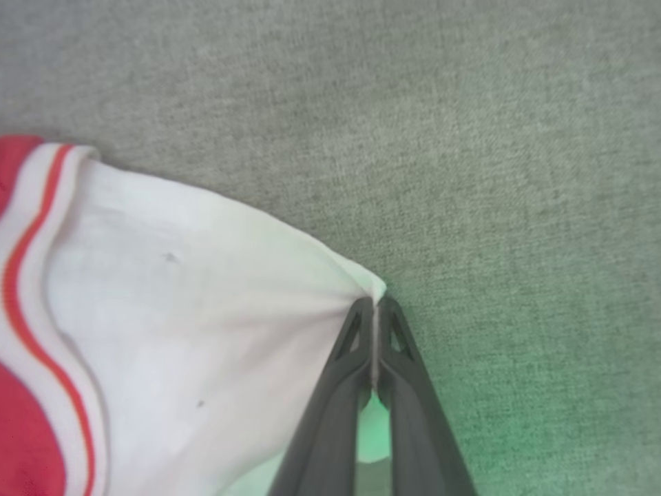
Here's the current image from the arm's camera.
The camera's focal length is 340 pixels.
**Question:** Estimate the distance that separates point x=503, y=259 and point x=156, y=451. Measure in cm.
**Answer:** 10.9 cm

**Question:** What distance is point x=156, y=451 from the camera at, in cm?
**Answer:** 9.9 cm

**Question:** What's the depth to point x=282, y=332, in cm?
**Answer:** 9.0 cm

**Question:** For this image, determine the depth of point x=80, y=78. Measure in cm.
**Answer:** 11.2 cm

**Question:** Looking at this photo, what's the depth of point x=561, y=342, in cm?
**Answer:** 8.7 cm

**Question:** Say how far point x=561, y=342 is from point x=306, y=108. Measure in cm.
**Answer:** 9.6 cm

